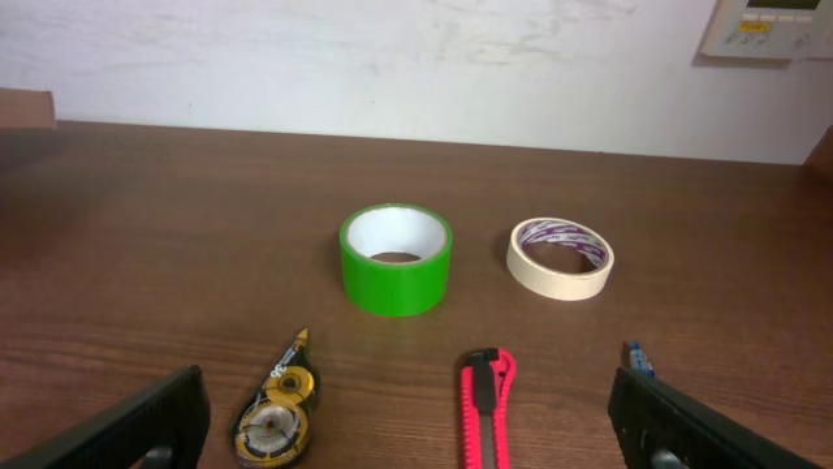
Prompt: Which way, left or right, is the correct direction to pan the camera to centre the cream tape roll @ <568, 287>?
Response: Right.

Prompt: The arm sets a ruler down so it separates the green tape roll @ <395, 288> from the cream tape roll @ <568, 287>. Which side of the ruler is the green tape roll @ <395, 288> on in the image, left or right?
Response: Left.

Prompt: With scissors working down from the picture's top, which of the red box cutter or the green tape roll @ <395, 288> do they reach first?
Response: The green tape roll.

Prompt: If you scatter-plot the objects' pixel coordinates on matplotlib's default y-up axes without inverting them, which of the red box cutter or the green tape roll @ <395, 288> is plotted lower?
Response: The green tape roll.

